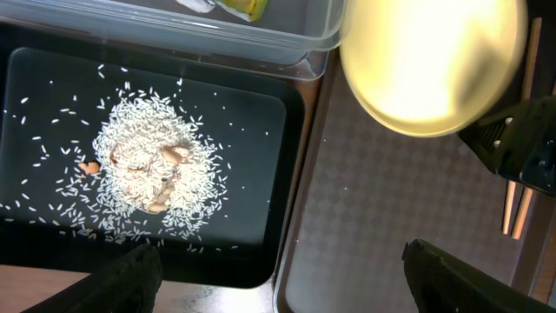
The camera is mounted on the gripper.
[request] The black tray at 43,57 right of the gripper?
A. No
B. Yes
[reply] A
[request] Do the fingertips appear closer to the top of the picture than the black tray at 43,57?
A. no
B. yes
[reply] A
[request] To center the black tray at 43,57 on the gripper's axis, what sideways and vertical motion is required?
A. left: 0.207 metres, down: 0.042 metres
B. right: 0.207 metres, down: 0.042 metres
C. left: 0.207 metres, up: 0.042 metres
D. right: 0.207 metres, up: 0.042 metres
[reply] C
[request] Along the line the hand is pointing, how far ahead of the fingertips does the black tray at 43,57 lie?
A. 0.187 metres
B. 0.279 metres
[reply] A
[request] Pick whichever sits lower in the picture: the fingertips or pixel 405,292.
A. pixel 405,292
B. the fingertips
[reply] A
